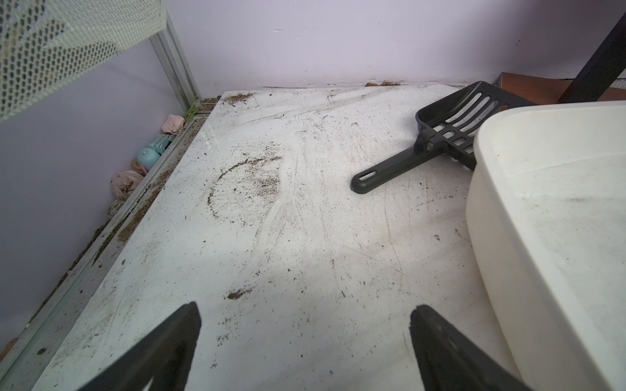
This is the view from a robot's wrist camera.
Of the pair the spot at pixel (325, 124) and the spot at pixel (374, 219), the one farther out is the spot at pixel (325, 124).
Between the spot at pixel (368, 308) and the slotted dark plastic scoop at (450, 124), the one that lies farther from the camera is the slotted dark plastic scoop at (450, 124).
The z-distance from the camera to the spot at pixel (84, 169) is 26.9 cm.
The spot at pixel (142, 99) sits 35.1 cm from the camera.
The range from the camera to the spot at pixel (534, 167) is 20.8 cm.
